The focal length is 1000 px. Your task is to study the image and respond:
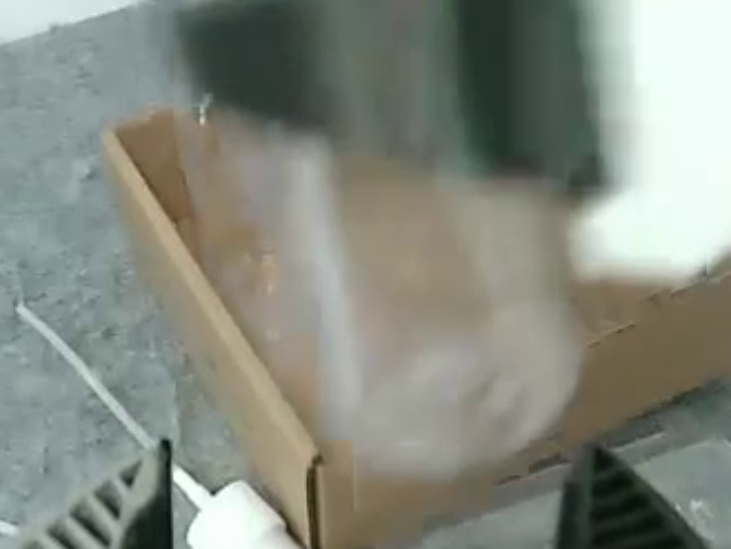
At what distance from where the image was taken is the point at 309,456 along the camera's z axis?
0.219 m

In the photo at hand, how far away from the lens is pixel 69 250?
1.074ft

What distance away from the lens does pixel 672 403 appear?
27.7cm

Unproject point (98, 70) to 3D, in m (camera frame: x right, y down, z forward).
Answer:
(-0.107, -0.082, 0.397)

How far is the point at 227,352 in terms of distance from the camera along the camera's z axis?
0.816 feet

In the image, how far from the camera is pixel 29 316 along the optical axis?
1.007 ft

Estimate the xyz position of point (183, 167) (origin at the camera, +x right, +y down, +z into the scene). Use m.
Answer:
(-0.059, -0.034, 0.319)

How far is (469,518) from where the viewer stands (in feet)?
0.844

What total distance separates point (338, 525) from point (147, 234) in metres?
0.103

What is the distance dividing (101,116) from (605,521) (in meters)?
0.308

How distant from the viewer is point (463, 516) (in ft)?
0.846

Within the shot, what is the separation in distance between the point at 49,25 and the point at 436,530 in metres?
0.295

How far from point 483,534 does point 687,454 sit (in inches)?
2.29

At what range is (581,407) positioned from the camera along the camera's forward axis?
0.256 metres

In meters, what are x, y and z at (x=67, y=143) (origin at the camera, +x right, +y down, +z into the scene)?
(-0.110, -0.049, 0.366)

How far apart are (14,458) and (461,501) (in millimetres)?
124

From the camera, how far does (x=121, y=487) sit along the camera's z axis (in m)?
0.113
